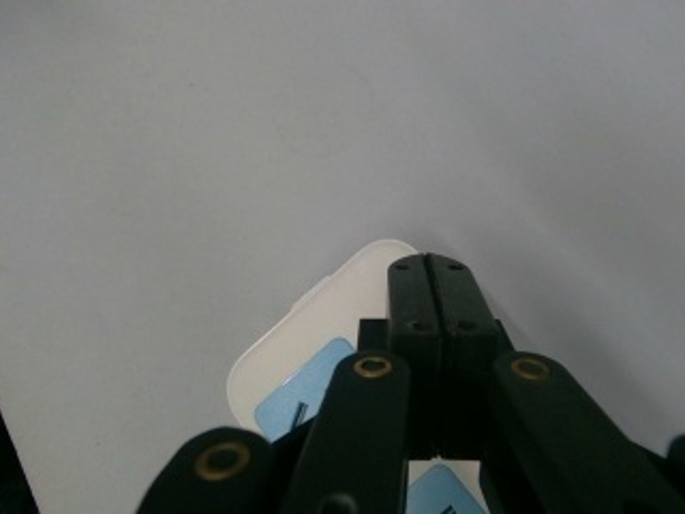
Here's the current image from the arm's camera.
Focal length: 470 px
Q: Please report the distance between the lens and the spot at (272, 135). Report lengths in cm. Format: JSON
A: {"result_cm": 18.5}
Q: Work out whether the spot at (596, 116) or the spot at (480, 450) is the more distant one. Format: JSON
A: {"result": "spot at (596, 116)"}
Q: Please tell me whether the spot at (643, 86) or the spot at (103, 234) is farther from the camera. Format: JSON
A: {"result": "spot at (103, 234)"}
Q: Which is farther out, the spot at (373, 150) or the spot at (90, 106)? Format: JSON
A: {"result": "spot at (90, 106)"}
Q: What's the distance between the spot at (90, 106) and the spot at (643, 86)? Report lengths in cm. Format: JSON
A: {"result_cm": 22.3}
